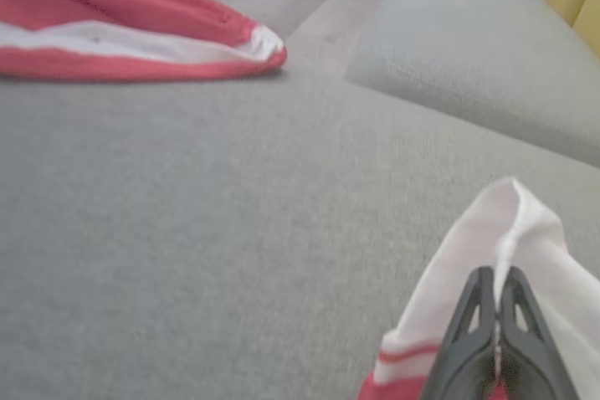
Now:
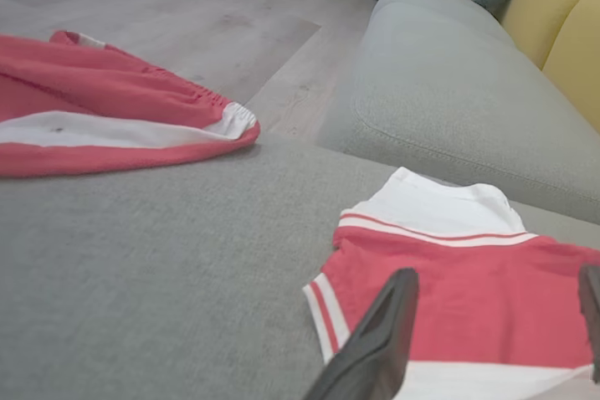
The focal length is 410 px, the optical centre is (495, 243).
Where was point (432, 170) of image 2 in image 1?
[456, 112]
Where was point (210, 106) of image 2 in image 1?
[240, 27]
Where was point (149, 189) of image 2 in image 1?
[182, 99]
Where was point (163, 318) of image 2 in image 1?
[196, 208]
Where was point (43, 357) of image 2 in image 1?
[85, 231]
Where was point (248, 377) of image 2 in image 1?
[274, 264]
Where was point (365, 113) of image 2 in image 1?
[390, 55]
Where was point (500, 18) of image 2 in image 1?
out of view
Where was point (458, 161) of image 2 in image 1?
[482, 106]
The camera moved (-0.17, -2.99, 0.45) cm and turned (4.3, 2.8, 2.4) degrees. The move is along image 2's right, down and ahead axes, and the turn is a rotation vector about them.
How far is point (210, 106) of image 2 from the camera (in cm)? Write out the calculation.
Same point in image 1: (240, 27)
Lens distortion: too large to triangulate
Estimated depth ~ 29.2 cm
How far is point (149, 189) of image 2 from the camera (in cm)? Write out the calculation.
Same point in image 1: (182, 99)
Lens distortion: too large to triangulate
Estimated depth ~ 23.7 cm
